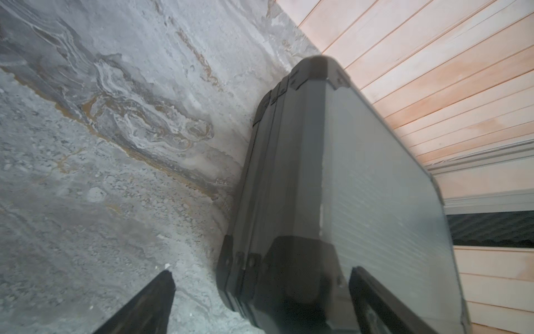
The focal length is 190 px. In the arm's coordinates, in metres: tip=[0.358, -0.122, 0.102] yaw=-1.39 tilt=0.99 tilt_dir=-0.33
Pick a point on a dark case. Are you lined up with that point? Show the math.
Dark case: at (338, 199)
Going straight down, the gripper lands at: (202, 263)
Error right in the image ≈ 0.053 m
Error up in the image ≈ 0.040 m
Image right, in the arm's axes = (cos(yaw), sin(yaw)) = (cos(-1.39), sin(-1.39)) = (0.180, -0.984)
Image up, in the arm's axes = (-sin(yaw), cos(yaw)) = (0.984, 0.180)
Move = error right × image right + error up × image up = 0.053 × (0.180, -0.984) + 0.040 × (0.984, 0.180) = (0.049, -0.045) m
Goal = tip + move = (0.358, -0.122) + (0.049, -0.045) = (0.407, -0.167) m
Distance to move = √(0.049² + (-0.045)²) = 0.067 m
Lined up (within 0.02 m)? 0.067 ≥ 0.02, so no
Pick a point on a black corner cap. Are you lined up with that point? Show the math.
Black corner cap: at (318, 67)
Going straight down, the gripper lands at: (202, 263)
Error right in the image ≈ 0.051 m
Error up in the image ≈ 0.150 m
Image right, in the arm's axes = (cos(yaw), sin(yaw)) = (cos(-1.39), sin(-1.39)) = (0.180, -0.984)
Image up, in the arm's axes = (-sin(yaw), cos(yaw)) = (0.984, 0.180)
Move = error right × image right + error up × image up = 0.051 × (0.180, -0.984) + 0.150 × (0.984, 0.180) = (0.157, -0.023) m
Goal = tip + move = (0.358, -0.122) + (0.157, -0.023) = (0.515, -0.145) m
Distance to move = √(0.157² + (-0.023)²) = 0.159 m
Lined up (within 0.02 m)? 0.159 ≥ 0.02, so no
